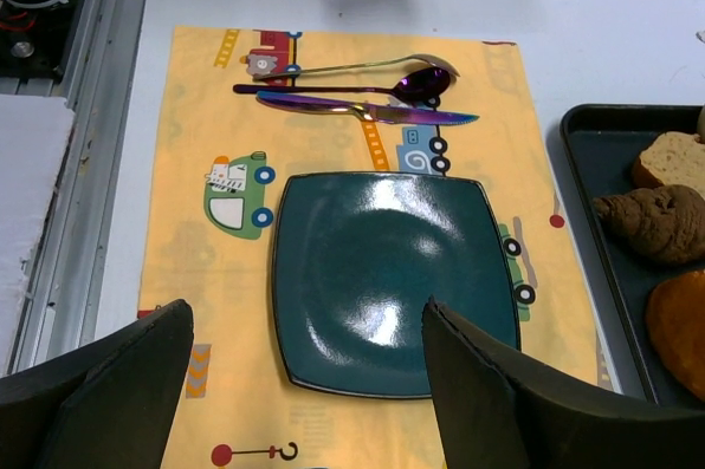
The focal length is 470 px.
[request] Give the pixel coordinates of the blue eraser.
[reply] This image doesn't seem to have a blue eraser in it.
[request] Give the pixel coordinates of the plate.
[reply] (392,280)
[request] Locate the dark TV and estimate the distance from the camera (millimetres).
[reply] I don't see a dark TV.
